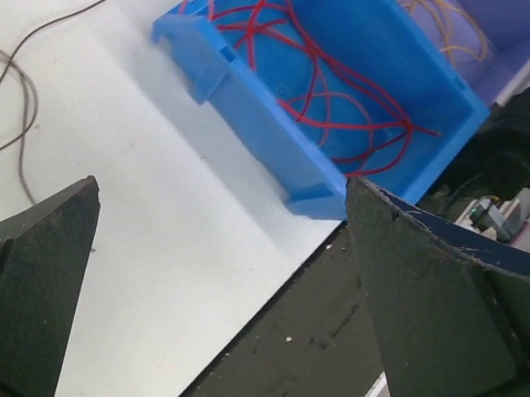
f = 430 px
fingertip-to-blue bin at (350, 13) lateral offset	Right 11.4 centimeters.
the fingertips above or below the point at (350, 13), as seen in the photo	Below.
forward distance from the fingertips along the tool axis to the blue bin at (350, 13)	24.8 centimeters.
